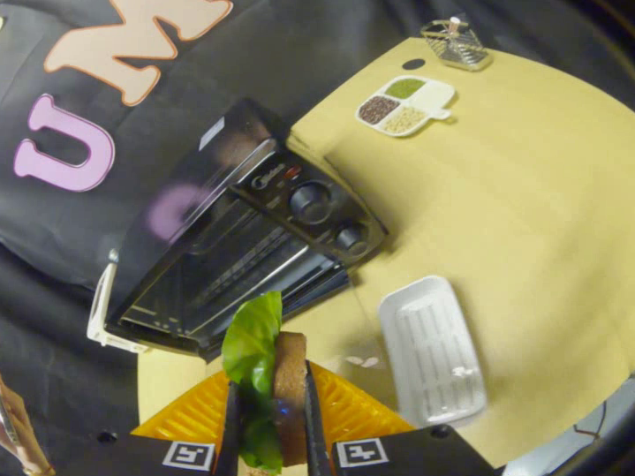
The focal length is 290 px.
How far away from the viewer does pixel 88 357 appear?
68.5 cm

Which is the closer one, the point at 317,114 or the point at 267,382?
the point at 267,382

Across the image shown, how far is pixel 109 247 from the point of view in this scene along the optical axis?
0.78 m

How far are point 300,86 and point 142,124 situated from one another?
0.41 metres

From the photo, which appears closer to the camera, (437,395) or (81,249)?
(437,395)

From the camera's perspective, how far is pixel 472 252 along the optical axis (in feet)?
0.90

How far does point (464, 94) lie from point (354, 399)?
0.52 meters

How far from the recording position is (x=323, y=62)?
595mm

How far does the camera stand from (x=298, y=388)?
10.7cm

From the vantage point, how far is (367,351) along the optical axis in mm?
277

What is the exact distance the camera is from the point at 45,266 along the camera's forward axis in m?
0.69

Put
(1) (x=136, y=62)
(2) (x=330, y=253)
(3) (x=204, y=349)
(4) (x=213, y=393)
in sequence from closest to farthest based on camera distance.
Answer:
(4) (x=213, y=393)
(2) (x=330, y=253)
(3) (x=204, y=349)
(1) (x=136, y=62)

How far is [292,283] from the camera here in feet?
1.14

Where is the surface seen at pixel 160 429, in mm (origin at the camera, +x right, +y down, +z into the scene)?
(-50, 74, 65)

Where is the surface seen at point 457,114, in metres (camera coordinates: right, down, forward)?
(0.227, -0.223, 0.381)

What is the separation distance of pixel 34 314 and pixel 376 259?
1070 mm

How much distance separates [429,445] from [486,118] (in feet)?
1.48
